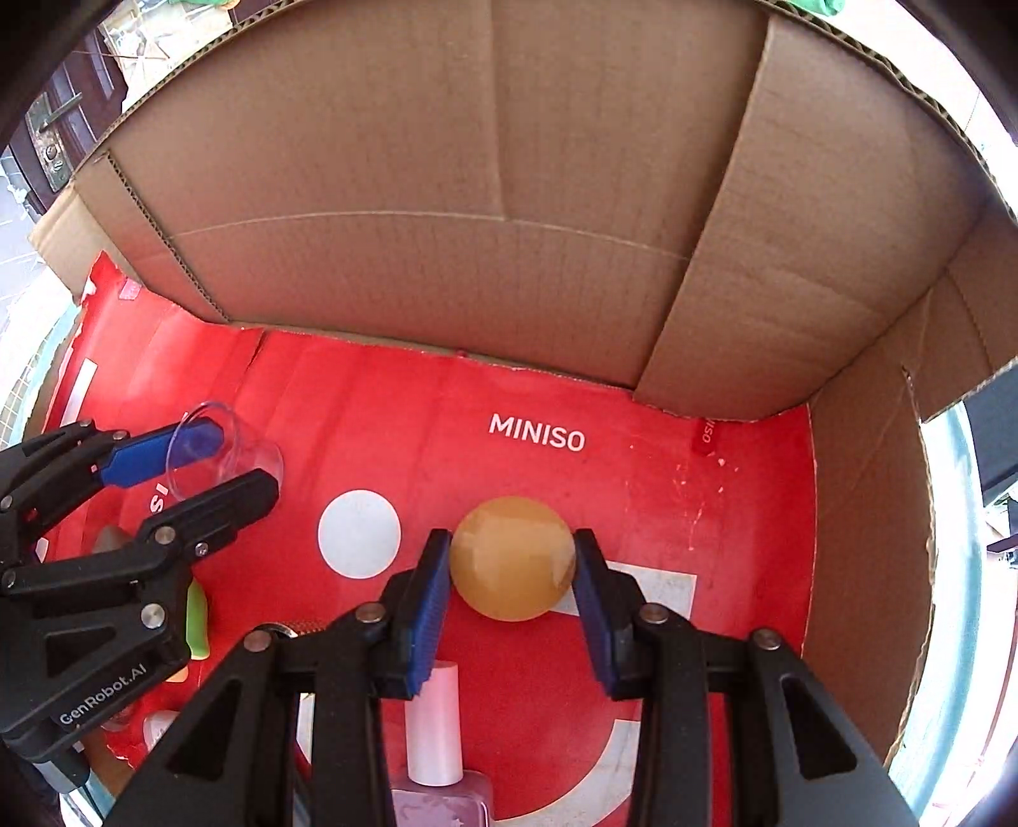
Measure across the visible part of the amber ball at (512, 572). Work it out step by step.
Real span ~ 3.8 cm
Edges: (512, 495), (512, 622)
Span in the image = 622 - 495 = 127 px
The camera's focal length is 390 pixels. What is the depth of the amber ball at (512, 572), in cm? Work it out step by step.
Distance = focal length * real span / span in the image = 390 * 3.8 / 127 = 11.7 cm
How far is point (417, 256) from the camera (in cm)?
10.6
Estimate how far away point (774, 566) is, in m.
0.106
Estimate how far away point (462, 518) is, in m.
0.119
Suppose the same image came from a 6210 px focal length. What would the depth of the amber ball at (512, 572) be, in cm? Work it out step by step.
Distance = focal length * real span / span in the image = 6210 * 3.8 / 127 = 185.8 cm
